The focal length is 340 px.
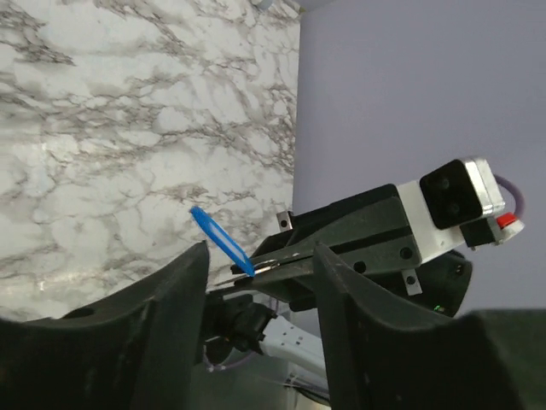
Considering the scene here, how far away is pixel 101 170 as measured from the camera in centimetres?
51.6

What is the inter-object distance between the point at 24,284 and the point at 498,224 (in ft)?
1.787

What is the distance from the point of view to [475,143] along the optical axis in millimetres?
695

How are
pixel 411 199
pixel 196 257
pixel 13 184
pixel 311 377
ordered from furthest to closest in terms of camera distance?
pixel 311 377 → pixel 13 184 → pixel 411 199 → pixel 196 257

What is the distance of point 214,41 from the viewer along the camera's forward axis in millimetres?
678

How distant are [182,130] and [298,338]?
0.439 meters

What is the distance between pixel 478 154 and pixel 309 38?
21.60 inches

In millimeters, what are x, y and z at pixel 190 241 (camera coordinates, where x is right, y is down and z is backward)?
(-166, 63, -656)

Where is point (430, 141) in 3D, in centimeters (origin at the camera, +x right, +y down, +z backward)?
(34.9, -15.2, -74.8)

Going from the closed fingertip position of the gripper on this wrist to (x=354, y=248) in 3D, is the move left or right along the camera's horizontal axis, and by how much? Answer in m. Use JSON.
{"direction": "right", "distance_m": 0.059}

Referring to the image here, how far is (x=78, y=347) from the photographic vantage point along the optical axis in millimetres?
52

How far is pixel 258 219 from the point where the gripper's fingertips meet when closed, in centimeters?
66.1

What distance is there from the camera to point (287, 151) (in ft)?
2.920

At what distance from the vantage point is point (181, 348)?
0.106 metres

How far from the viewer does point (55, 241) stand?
0.470 meters

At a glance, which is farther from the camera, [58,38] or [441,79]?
[441,79]

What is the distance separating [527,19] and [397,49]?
0.807 feet

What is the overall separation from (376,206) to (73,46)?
1.626 ft

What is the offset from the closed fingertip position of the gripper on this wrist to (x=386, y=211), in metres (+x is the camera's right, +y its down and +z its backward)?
(0.081, -0.017, -0.076)

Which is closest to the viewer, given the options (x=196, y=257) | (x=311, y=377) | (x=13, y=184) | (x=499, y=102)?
(x=196, y=257)

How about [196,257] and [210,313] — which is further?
[210,313]

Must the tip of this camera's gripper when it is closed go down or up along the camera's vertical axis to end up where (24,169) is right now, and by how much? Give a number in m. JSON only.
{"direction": "up", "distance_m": 0.071}

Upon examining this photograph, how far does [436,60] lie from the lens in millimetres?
739

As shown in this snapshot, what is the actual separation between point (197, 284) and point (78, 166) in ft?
1.495

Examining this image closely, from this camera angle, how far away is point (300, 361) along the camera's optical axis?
58.2cm

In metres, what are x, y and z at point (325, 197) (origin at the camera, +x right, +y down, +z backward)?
(0.136, -0.031, -0.910)
